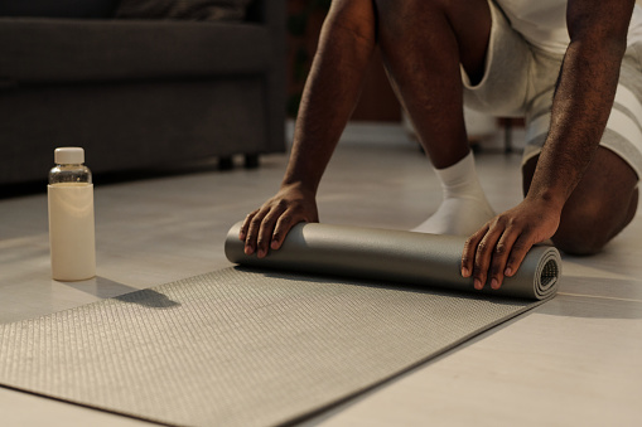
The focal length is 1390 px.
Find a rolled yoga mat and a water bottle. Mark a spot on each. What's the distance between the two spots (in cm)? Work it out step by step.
Rolled yoga mat: pixel (395, 258), depth ≈ 234.7 cm
Water bottle: pixel (71, 217), depth ≈ 245.9 cm
Offset in the image plane ≈ 57.3 cm
Depth offset = 245.9 - 234.7 = 11.2 cm
Total distance = √(offset in the image plane² + depth offset²) = √(57.3² + 11.2²) = 58.4 cm
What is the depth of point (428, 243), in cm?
233.5
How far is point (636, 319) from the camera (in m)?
2.229
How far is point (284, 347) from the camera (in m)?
2.055
